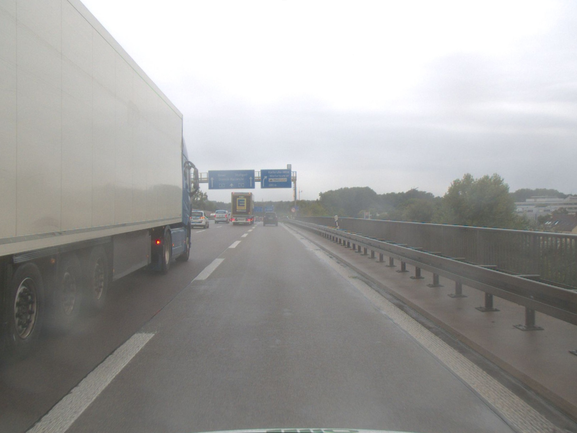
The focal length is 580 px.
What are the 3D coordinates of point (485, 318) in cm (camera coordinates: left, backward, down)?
(-252, -747, 124)

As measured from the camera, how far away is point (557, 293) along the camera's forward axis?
19.3 feet

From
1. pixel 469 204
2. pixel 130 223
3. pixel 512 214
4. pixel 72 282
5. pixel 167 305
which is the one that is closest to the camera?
pixel 72 282

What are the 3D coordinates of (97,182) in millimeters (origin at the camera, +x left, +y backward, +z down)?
(2614, -7941, -439)

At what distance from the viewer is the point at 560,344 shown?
19.5ft

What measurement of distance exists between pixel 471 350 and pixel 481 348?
110mm

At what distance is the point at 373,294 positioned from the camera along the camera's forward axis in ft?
32.9

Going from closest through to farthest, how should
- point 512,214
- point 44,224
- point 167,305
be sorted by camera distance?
point 44,224 < point 167,305 < point 512,214

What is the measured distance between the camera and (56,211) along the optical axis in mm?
6332

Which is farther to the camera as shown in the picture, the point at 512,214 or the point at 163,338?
the point at 512,214

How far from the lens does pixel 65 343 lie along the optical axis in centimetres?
640

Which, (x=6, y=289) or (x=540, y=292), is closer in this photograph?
(x=6, y=289)

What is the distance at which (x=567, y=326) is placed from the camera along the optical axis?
22.0ft

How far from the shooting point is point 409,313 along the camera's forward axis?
842cm

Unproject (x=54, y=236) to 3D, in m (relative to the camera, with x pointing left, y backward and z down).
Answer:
(2.53, -6.27, 0.21)

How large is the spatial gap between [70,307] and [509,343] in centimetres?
503

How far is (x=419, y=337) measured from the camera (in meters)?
6.78

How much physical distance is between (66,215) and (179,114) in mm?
8922

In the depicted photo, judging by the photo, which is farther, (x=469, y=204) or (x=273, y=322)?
(x=469, y=204)

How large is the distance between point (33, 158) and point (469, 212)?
6299 cm

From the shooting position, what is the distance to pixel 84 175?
289 inches

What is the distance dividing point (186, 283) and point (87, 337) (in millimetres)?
4973

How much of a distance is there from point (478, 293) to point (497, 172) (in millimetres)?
60947
